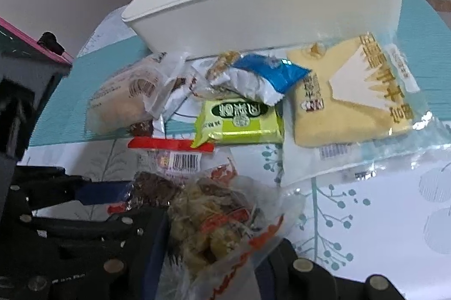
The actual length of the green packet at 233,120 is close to 7.3 centimetres.
